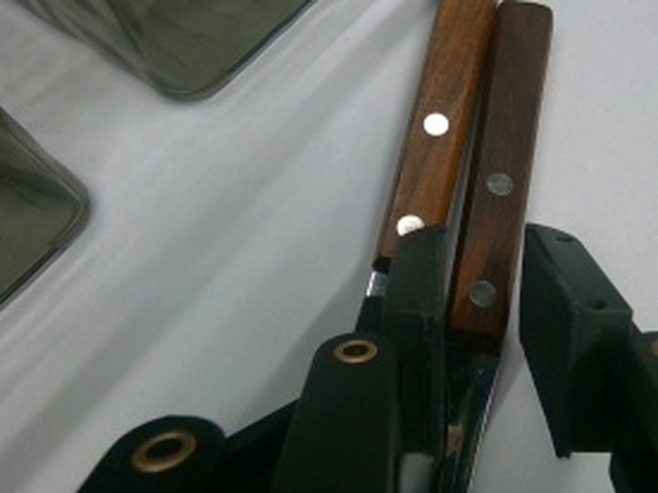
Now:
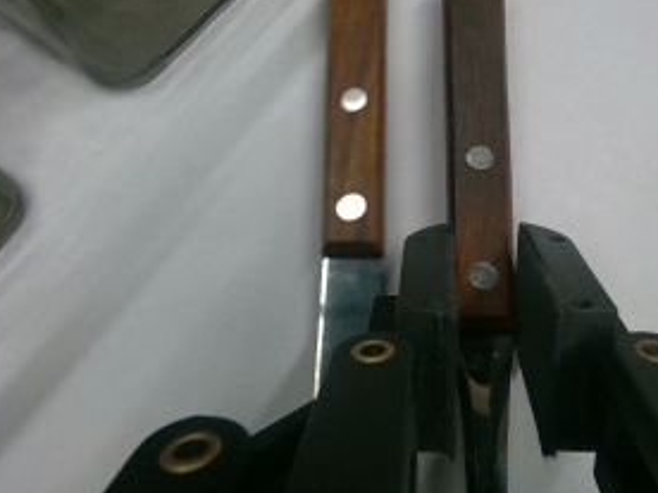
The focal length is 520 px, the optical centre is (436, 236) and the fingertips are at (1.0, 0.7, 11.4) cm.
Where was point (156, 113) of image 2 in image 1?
[217, 126]
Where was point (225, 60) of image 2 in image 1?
[284, 79]
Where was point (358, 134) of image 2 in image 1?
[433, 158]
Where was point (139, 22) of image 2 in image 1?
[206, 39]
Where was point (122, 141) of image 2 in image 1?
[185, 152]
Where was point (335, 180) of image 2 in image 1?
[400, 201]
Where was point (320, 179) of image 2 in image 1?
[384, 199]
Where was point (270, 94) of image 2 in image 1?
[328, 113]
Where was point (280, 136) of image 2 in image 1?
[334, 155]
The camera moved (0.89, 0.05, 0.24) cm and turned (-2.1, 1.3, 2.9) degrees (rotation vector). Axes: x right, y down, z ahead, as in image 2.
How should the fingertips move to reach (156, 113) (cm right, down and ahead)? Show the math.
Match in image 1: (217, 126)
Lens distortion: small
Corrected for the turn = (217, 126) rotated by (2.1, -1.3, -2.9) degrees = (195, 116)
Shift in x = 195 - 156 = 39 px
Pixels from centre = 195 - 436 = -241 px
Depth = (focal length * move right - pixels from centre * move ahead) / shift = (520 * 0.89 - (-241) * 0.24) / 39 = (462.8 - (-57.84)) / 39 = 520.64 / 39 = 13.3 cm
Right of the camera = (x - centre x) * depth / focal length = (156 - 436) * 13.3 / 520 = -7.2 cm
Down from the camera = (y - centre y) * depth / focal length = (113 - 236) * 13.3 / 520 = -3.1 cm
From the fingertips = (right, down, depth) - fingertips = (-7.2, -3.1, 13.3) - (1.0, 0.7, 11.4) = (-8.2, -3.8, 1.9) cm
Between the fingers? no
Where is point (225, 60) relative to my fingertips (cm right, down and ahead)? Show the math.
Match in image 1: (284, 79)
Lens distortion: small
Corrected for the turn = (284, 79) rotated by (2.1, -1.3, -2.9) degrees = (261, 65)
Shift in x = 261 - 225 = 36 px
Pixels from centre = 261 - 436 = -175 px
Depth = (focal length * move right - pixels from centre * move ahead) / shift = (520 * 0.89 - (-175) * 0.24) / 36 = (462.8 - (-42)) / 36 = 504.8 / 36 = 14.0 cm
Right of the camera = (x - centre x) * depth / focal length = (225 - 436) * 14.0 / 520 = -5.7 cm
Down from the camera = (y - centre y) * depth / focal length = (60 - 236) * 14.0 / 520 = -4.7 cm
From the fingertips = (right, down, depth) - fingertips = (-5.7, -4.7, 14.0) - (1.0, 0.7, 11.4) = (-6.7, -5.4, 2.6) cm
Between the fingers? no
